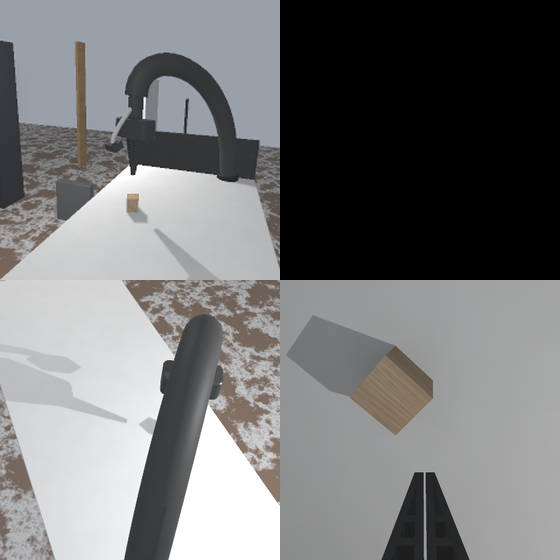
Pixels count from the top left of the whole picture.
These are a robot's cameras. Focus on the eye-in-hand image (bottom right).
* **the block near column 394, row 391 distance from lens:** 16cm
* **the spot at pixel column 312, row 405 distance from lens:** 22cm
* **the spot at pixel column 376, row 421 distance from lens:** 22cm
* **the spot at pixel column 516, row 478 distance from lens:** 24cm
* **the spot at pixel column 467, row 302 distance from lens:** 18cm
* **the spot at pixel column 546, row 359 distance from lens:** 19cm
